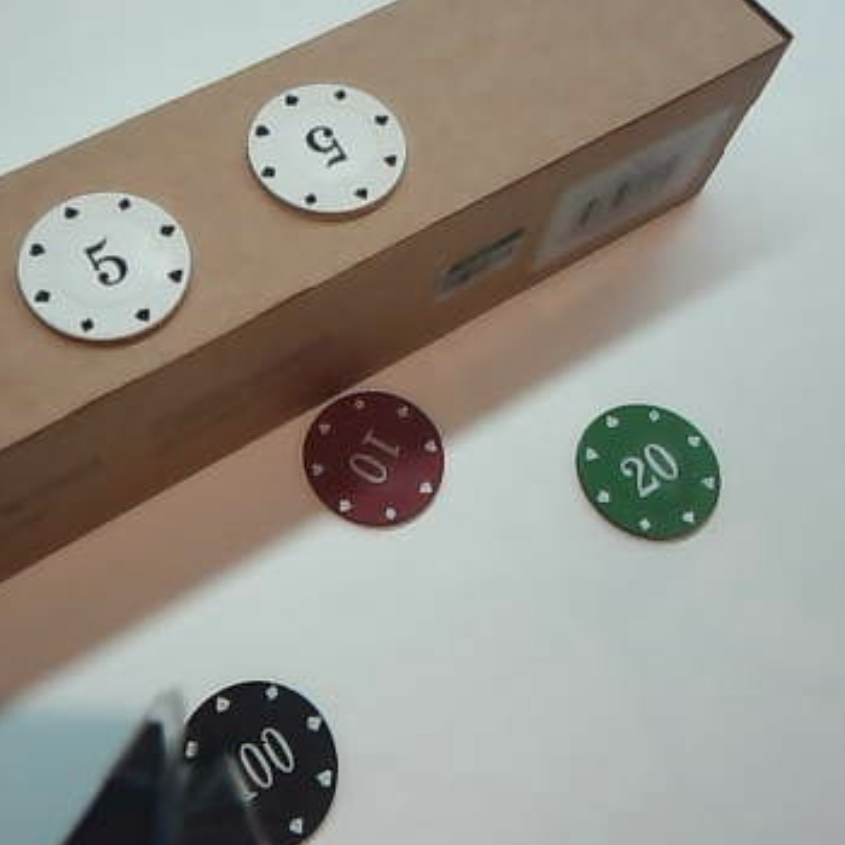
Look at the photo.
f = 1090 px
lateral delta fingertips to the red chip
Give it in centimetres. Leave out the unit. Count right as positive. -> +3.2
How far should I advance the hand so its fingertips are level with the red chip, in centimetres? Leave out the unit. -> 18.2
